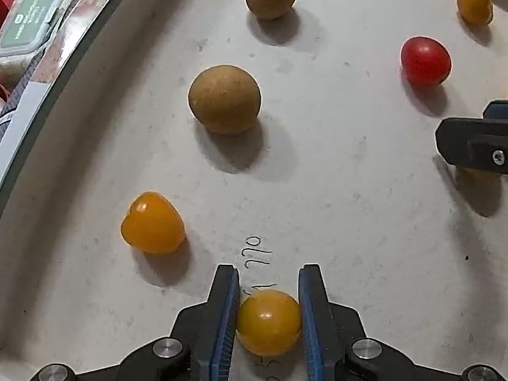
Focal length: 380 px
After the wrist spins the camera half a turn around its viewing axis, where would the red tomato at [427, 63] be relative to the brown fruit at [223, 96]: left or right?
left
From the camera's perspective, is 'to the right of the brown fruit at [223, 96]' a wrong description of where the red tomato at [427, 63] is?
no
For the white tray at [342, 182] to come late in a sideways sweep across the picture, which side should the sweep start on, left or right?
left
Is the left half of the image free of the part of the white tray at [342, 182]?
yes
